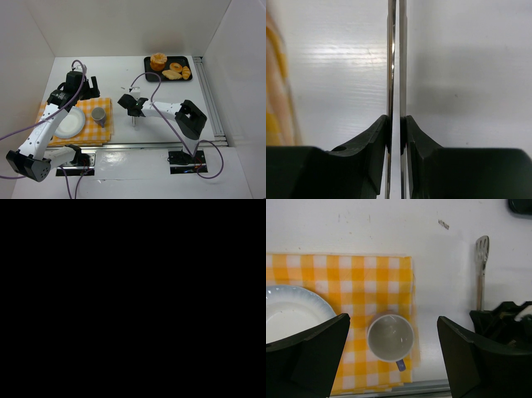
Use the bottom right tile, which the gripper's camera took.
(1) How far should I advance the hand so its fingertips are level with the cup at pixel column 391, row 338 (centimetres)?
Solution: roughly 7.4 centimetres
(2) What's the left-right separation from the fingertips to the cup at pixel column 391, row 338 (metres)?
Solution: 0.012 metres left
